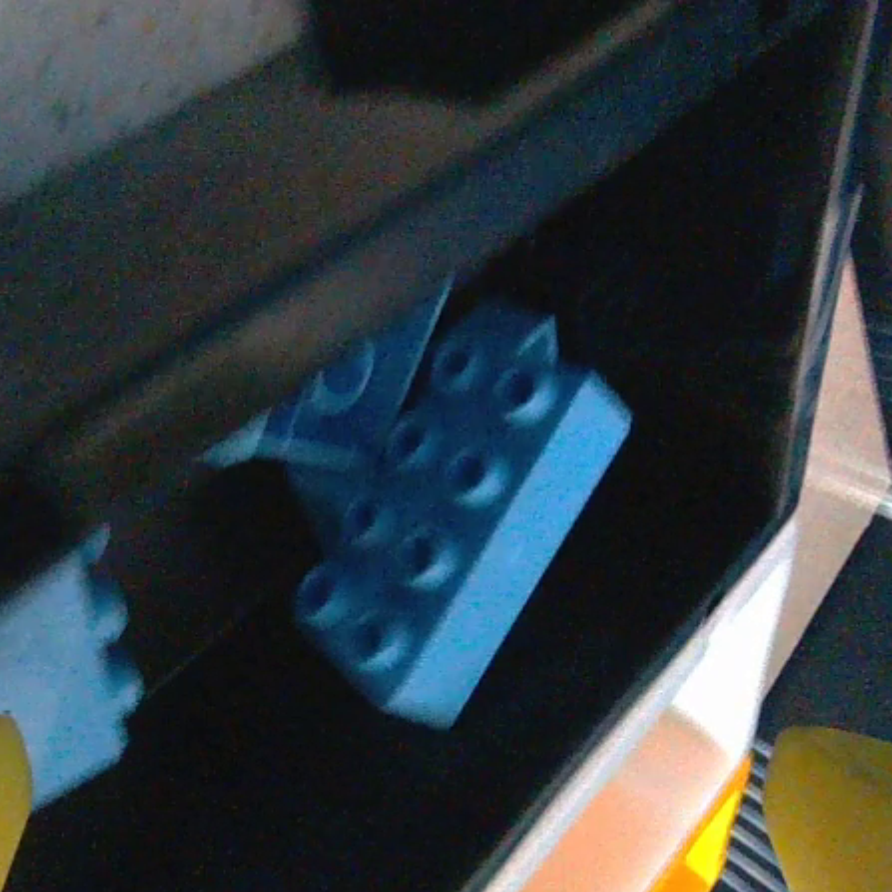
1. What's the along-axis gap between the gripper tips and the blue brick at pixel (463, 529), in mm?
44 mm.
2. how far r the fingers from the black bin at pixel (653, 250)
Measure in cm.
9.8 cm.
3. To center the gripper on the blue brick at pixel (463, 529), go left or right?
Right.
